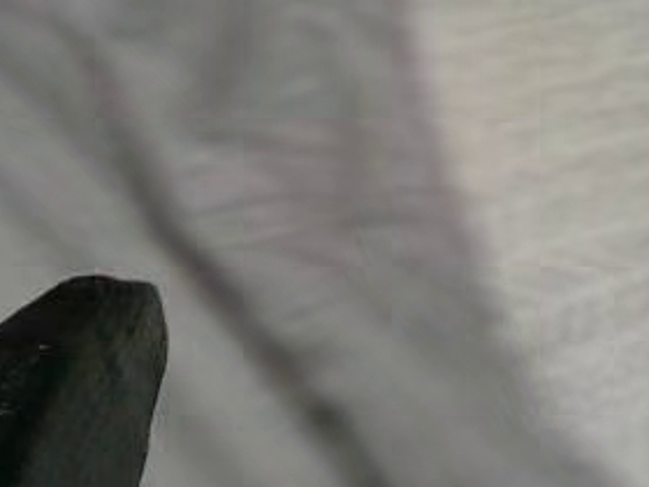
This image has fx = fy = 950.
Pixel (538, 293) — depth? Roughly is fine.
46 cm.
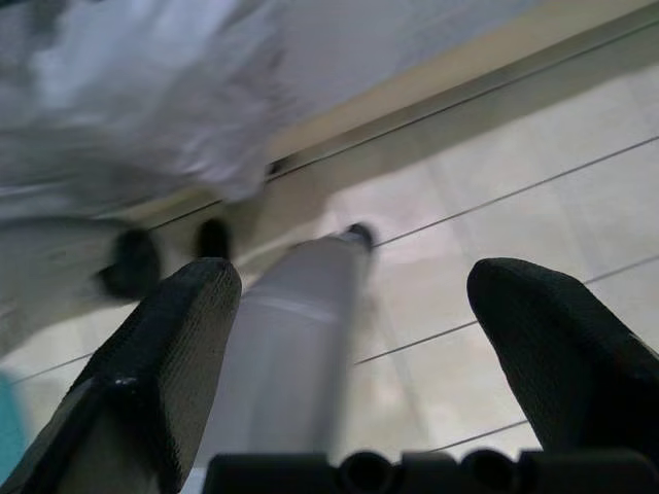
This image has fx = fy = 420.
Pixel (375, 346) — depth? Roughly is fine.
71 cm.
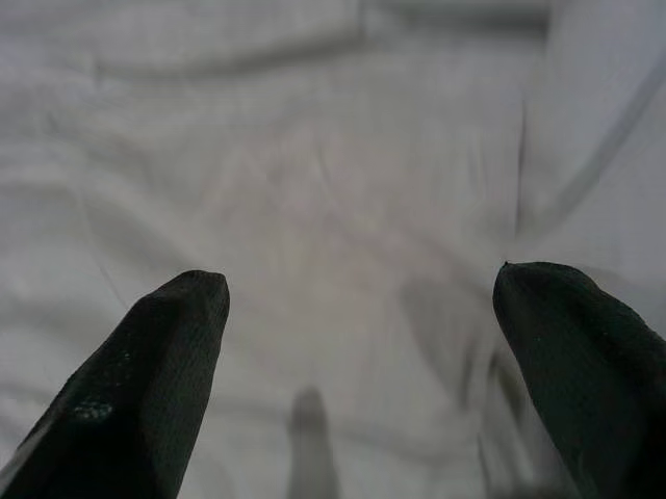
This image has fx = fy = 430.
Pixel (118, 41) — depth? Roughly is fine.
30 cm.
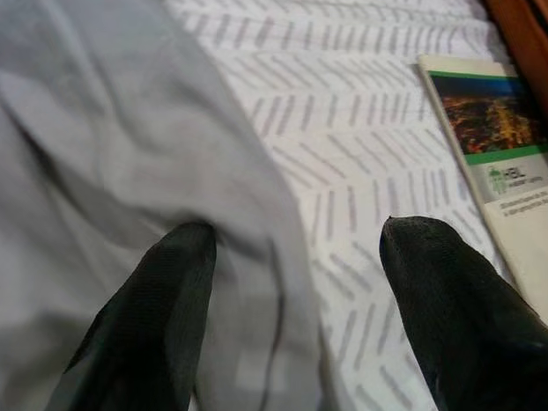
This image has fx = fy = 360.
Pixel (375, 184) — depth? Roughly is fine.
24 cm.
